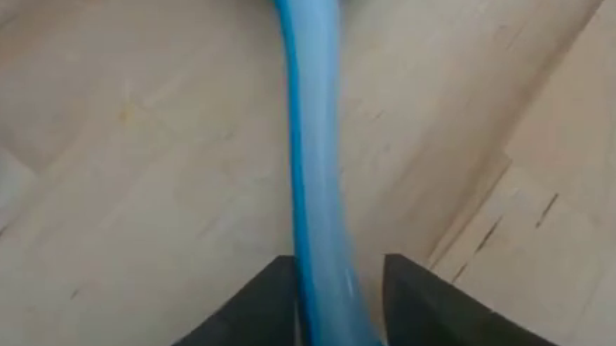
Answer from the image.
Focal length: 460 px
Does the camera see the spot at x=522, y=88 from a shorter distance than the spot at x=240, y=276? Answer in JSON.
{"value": false}
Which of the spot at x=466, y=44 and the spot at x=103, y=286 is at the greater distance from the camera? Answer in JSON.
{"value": "spot at x=466, y=44"}
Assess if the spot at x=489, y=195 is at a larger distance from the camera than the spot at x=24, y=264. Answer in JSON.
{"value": true}
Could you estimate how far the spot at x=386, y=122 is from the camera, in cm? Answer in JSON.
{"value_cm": 13.9}
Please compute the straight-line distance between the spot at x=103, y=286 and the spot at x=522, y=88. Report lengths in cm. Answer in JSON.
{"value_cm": 14.0}
